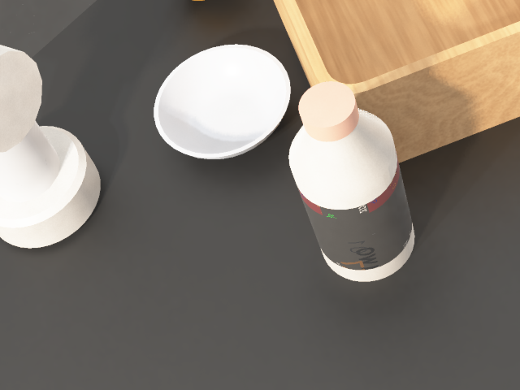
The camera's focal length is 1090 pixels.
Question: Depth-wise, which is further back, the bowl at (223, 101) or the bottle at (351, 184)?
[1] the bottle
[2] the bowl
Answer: 2

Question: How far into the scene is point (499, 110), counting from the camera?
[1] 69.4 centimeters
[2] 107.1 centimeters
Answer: 1

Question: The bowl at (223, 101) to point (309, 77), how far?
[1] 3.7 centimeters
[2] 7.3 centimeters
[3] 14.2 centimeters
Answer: 2

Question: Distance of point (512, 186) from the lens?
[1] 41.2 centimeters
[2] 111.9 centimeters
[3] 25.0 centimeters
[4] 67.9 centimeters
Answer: 4

